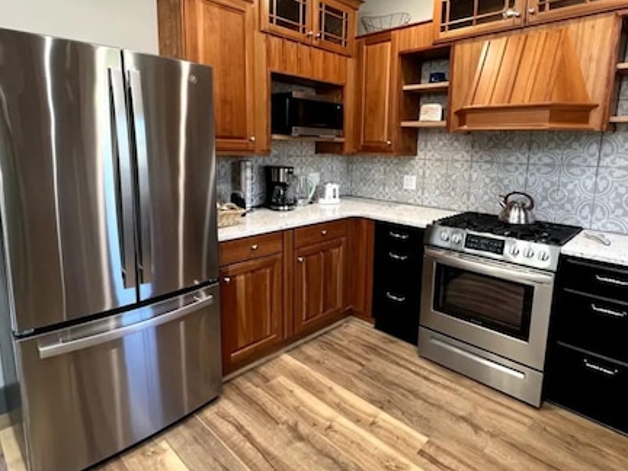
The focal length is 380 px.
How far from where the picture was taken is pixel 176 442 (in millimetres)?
1996

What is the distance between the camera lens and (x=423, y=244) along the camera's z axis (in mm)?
2565

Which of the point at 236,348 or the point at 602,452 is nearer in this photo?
the point at 602,452

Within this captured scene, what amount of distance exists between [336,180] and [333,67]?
110cm

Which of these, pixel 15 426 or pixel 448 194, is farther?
pixel 448 194

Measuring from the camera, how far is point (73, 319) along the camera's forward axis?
5.47 feet

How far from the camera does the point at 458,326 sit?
2.44 m

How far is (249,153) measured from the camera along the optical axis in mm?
2570

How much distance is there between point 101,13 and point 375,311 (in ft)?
8.77

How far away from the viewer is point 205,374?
85.6 inches

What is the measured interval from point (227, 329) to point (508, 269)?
167 centimetres

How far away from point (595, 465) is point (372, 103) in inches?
104

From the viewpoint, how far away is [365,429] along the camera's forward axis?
6.74 ft

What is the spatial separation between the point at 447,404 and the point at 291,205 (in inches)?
68.8

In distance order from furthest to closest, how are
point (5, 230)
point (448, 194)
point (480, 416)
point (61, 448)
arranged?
point (448, 194), point (480, 416), point (61, 448), point (5, 230)

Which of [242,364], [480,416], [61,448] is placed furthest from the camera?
[242,364]

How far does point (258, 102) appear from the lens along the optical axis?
8.33 ft

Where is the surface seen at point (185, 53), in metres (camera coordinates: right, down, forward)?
(-0.75, -1.07, 2.19)

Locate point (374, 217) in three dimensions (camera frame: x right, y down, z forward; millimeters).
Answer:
(460, -146, 2825)

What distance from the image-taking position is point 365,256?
2984 mm

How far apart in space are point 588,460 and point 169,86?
2.62m

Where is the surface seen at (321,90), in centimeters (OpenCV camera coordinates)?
(8, -126, 321)

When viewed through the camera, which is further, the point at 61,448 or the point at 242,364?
the point at 242,364
